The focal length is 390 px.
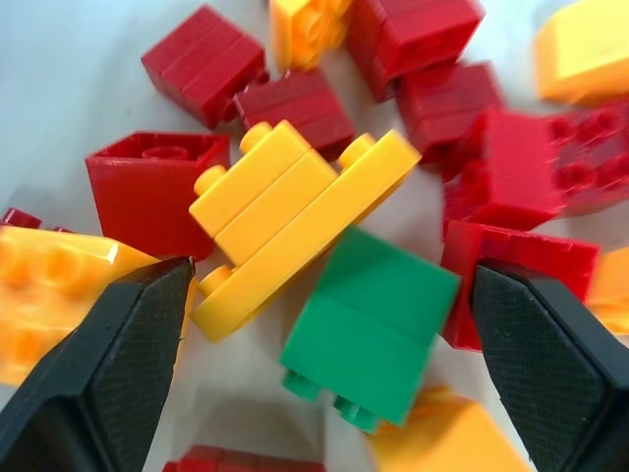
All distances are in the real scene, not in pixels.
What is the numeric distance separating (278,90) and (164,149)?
40mm

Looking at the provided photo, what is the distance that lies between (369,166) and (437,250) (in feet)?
0.148

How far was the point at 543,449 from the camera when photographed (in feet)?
0.227

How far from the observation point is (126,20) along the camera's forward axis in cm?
14.5

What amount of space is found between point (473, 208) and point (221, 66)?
0.292ft

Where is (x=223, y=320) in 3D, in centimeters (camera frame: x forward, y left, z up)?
(9.5, 2.1, -2.1)

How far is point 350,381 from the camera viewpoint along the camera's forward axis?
0.091 metres

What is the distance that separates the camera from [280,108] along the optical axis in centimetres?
12.2

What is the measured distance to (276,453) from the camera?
0.111 meters

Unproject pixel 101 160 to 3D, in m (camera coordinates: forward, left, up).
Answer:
(0.106, 0.057, 0.021)

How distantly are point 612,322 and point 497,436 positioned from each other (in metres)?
0.047

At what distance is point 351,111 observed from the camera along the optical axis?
0.136 meters

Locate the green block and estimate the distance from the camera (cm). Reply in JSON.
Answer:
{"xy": [369, 325], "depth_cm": 9.3}

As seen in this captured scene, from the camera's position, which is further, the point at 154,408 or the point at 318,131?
the point at 318,131

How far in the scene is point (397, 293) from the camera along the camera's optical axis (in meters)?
0.096

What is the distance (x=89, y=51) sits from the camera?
141mm

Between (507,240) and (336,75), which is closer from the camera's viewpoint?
(507,240)

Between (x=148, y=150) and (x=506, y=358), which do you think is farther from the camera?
(x=148, y=150)
